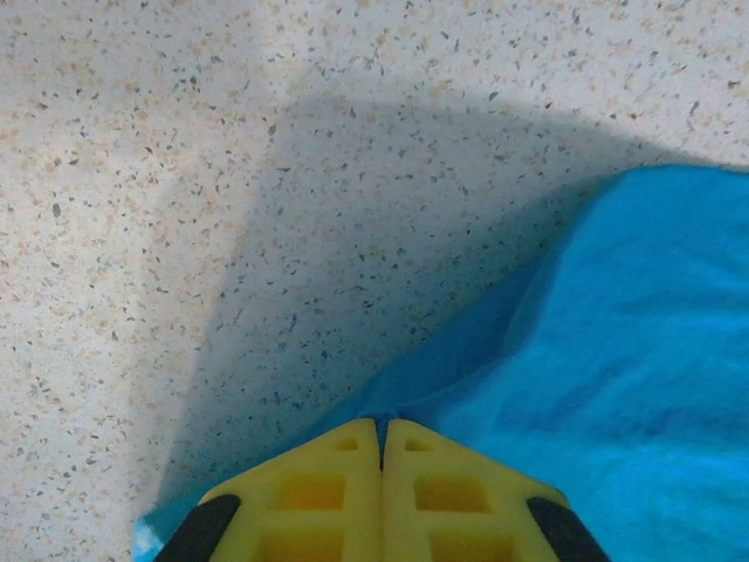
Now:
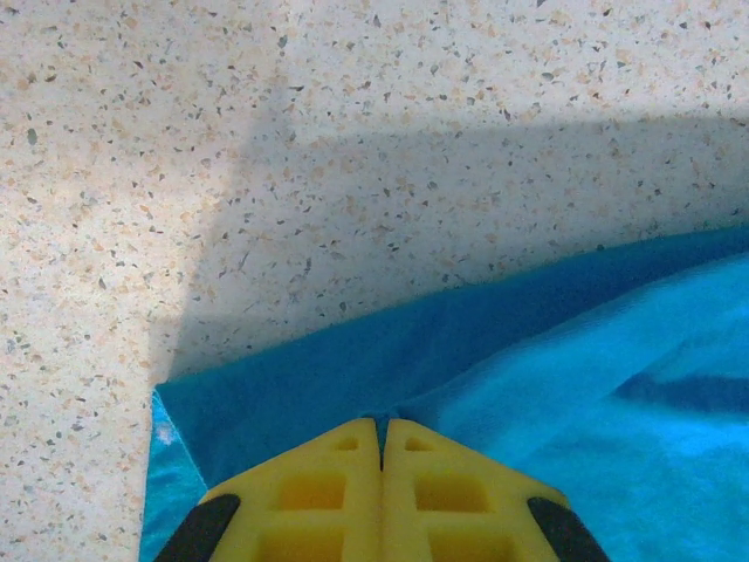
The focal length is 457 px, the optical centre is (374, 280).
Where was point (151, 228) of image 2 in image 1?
[158, 288]
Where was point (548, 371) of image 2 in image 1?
[500, 413]
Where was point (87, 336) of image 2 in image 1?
[100, 381]
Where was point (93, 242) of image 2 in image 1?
[107, 301]
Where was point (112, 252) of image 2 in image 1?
[124, 308]
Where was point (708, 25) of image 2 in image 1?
[633, 116]
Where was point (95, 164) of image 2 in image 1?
[110, 234]
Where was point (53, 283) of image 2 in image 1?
[71, 335]
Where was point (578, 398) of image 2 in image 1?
[529, 435]
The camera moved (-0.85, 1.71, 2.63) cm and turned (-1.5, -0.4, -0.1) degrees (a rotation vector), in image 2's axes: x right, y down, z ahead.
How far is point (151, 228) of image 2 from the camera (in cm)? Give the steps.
Match in image 1: (158, 288)
Lens distortion: small
With the camera's turn undone = (158, 288) rotated by (1.5, 0.4, 0.1) degrees = (162, 276)
Parallax in y = 276 − 228 = 48 px
Pixels from centre = 276 − 280 = -4 px
Depth = (focal length × move down − pixels from centre × move ahead) ÷ parallax = (457 × 1.71 − (-4) × 2.63) ÷ 48 = (781.47 − (-10.52)) ÷ 48 = 791.99 ÷ 48 = 16.5 cm
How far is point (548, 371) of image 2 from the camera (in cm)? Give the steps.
Match in image 1: (500, 413)
Lens distortion: small
With the camera's turn undone = (500, 413) rotated by (1.5, 0.4, 0.1) degrees = (502, 401)
Parallax in x = 502 − 548 = -46 px
Pixels from centre = 502 − 374 = 128 px
Depth = (focal length × move right − pixels from centre × move ahead) ÷ parallax = (457 × (-0.85) − 128 × 2.63) ÷ (-46) = (-388.45 − 336.64) ÷ (-46) = -725.09 ÷ (-46) = 15.8 cm
